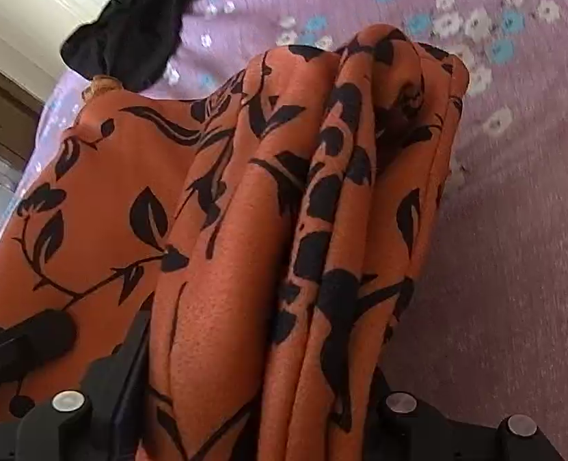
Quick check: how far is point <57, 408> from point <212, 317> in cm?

3.8 cm.

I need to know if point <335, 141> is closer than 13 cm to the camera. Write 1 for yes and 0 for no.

1

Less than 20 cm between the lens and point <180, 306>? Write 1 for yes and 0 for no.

1

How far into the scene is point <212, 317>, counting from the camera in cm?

8.4 cm.

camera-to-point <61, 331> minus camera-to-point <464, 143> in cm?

-4.3 cm.

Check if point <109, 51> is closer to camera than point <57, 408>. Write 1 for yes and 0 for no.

0

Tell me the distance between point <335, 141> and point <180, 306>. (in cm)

5.1 cm.

